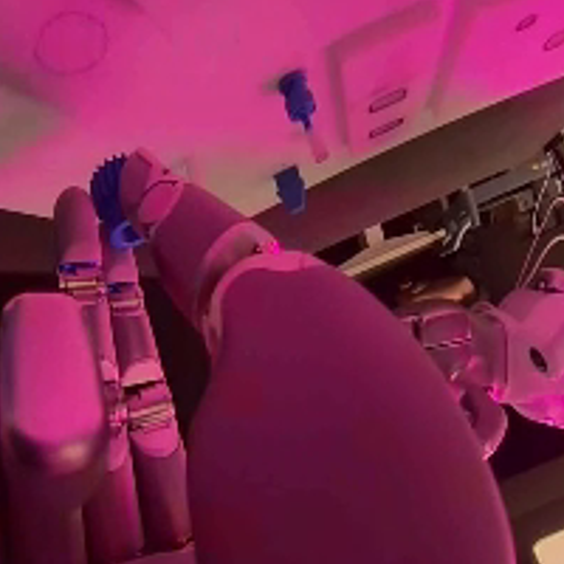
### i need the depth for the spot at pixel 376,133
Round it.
About 10 inches

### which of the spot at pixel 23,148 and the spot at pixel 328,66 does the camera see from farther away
The spot at pixel 328,66

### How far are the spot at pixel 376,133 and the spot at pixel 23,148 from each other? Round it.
About 8 inches

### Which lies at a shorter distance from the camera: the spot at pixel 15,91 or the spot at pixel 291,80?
The spot at pixel 15,91

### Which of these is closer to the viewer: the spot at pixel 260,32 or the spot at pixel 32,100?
The spot at pixel 32,100

